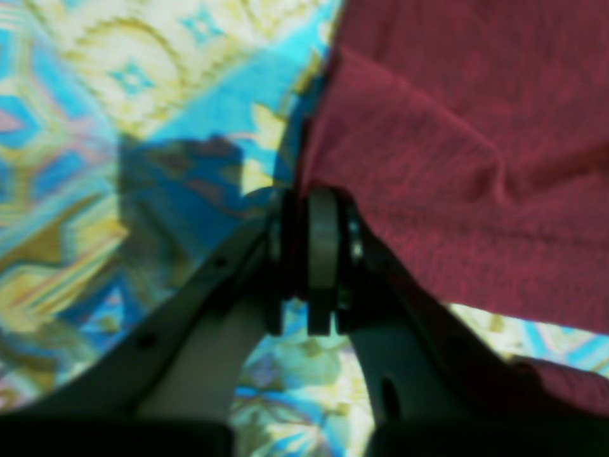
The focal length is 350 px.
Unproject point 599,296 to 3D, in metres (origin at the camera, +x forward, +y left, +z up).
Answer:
(0.131, -0.115, -0.027)

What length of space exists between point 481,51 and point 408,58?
24mm

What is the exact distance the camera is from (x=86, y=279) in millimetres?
127

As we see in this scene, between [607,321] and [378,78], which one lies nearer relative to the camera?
[378,78]

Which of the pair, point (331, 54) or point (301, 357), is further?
point (301, 357)

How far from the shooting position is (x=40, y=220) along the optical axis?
0.12m

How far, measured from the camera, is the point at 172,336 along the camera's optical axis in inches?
2.53

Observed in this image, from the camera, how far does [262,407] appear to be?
14.4 centimetres

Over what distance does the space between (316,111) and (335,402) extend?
4.59 inches

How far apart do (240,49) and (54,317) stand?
0.12 m

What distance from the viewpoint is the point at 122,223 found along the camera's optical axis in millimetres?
123

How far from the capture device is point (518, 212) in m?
0.12

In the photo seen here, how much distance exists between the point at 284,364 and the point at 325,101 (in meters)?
0.10

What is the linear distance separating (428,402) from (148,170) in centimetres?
10.8

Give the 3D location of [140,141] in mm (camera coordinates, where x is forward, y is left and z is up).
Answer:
(117, 55, 29)

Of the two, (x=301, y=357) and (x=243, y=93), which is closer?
(x=243, y=93)

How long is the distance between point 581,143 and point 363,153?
0.253ft

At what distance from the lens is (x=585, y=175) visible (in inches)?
4.70

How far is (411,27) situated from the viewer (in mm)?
112

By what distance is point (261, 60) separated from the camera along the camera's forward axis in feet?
0.37

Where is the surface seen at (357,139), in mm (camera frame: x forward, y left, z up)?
(112, -17, 29)
